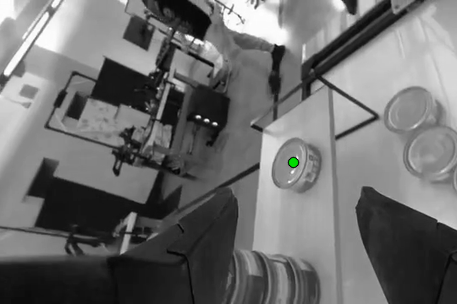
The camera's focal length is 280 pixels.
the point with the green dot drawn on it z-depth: 43.0 centimetres
